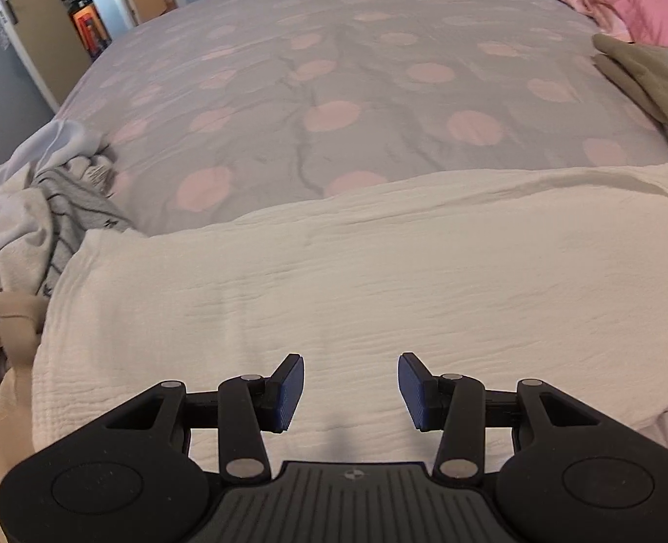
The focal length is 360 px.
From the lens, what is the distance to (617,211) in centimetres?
30.5

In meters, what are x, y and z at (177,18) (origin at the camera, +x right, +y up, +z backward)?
(-0.545, 0.858, -0.934)

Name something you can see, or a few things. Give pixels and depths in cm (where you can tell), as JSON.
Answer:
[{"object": "white crinkled garment", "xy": [351, 286], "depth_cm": 30.7}, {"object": "pink pillow", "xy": [643, 3]}]

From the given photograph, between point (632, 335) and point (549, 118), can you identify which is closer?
point (632, 335)

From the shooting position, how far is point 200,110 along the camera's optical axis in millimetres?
513

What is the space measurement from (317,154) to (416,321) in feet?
0.749

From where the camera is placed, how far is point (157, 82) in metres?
0.632

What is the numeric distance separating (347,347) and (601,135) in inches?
17.27

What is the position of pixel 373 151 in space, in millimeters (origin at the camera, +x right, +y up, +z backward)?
(43, 135, -393)

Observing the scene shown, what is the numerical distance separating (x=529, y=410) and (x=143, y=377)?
10.09 inches

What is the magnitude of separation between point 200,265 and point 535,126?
0.426m

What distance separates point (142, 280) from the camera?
28.4 cm

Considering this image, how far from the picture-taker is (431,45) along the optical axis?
1.751 feet

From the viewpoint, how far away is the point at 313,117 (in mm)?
445

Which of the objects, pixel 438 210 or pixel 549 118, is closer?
pixel 438 210

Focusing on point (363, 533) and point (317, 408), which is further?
point (317, 408)

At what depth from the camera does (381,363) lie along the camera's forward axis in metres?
0.269

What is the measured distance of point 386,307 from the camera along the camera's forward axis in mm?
292
